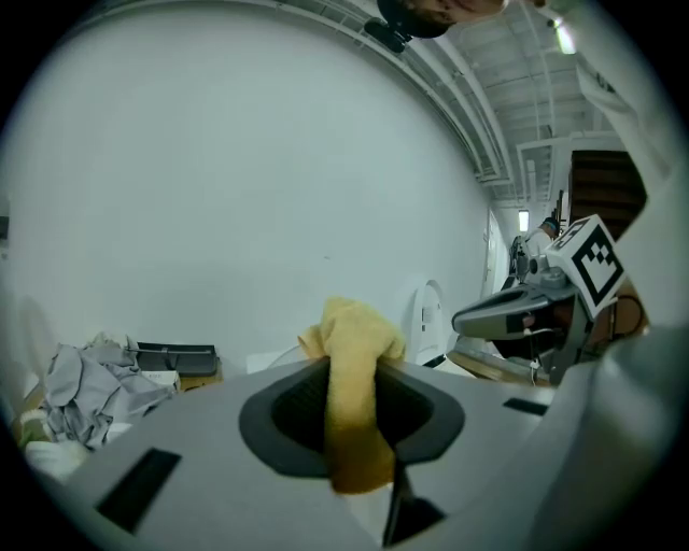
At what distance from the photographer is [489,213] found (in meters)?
1.996

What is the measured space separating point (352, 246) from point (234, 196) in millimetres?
480

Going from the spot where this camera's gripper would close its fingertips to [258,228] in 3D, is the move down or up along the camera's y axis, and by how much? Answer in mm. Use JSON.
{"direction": "up", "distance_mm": 209}

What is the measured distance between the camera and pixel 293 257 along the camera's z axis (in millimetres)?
558

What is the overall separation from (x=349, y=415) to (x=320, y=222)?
0.599 metres

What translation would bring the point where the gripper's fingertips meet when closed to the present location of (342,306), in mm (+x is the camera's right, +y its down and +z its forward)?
(-9, -31, 12)

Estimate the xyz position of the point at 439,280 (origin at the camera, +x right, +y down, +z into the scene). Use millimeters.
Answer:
(739, 32, 1158)

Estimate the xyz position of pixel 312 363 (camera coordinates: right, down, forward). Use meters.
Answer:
(-0.020, 0.055, 0.095)

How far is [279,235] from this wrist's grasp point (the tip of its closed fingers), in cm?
50.9

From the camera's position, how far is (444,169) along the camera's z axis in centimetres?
108.0

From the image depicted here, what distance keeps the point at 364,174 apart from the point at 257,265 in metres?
0.601

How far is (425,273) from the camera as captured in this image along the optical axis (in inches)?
40.48

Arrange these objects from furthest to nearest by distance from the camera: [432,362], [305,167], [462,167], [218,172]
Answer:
[462,167]
[432,362]
[305,167]
[218,172]

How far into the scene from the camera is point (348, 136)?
602 mm

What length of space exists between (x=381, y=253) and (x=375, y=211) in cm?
20.5

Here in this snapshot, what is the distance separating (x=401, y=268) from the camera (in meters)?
0.877

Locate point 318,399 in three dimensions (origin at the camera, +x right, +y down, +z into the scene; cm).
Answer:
(-1.6, 7.4, 8.3)

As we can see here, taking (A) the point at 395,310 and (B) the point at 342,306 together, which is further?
(A) the point at 395,310

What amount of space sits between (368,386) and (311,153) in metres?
0.718

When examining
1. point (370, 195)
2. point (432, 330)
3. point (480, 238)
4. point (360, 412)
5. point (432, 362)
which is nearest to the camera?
point (360, 412)

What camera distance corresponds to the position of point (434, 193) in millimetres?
1011

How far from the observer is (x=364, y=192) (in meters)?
0.686

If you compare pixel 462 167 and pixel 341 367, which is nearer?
pixel 341 367

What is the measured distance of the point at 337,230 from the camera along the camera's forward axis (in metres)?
0.639

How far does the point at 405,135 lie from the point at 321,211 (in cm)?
82.4

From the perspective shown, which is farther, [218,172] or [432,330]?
[432,330]

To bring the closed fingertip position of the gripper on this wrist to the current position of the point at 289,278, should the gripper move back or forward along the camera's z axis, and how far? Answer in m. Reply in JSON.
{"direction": "forward", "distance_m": 0.447}
